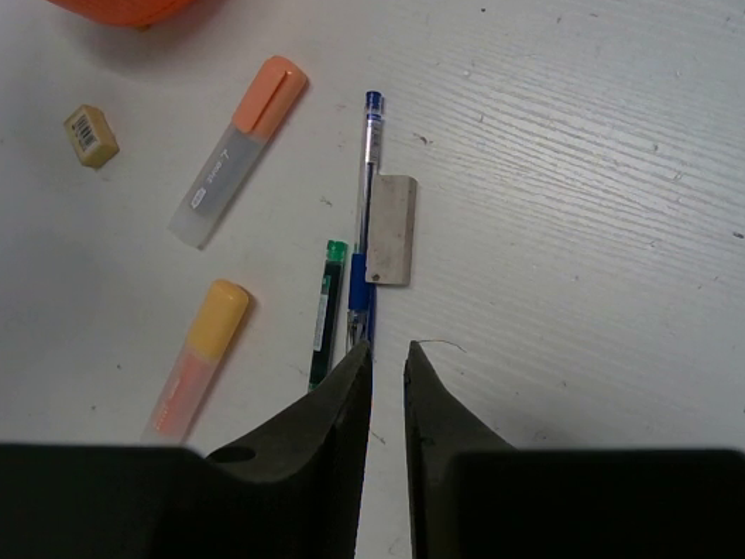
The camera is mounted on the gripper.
The width across the eraser located at x=92, y=139 works out to 1.0 in.
Of the eraser located at x=92, y=139 and the blue pen located at x=361, y=294, the shallower in depth is the blue pen.
From one end to the other, the eraser located at x=92, y=139 is roughly 1.4 in.
